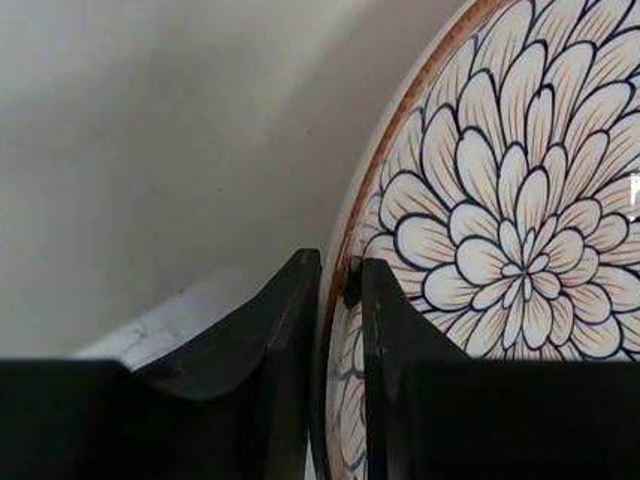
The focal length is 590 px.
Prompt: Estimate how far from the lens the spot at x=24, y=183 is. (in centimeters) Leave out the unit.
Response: 12.7

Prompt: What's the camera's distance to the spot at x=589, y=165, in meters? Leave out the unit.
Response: 0.207

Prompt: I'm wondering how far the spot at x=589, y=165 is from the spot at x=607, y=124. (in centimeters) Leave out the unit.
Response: 1.6

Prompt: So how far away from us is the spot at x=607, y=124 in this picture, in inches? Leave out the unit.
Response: 7.9

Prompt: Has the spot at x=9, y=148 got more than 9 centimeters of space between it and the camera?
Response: Yes.

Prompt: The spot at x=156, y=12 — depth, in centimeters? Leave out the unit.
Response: 12.9

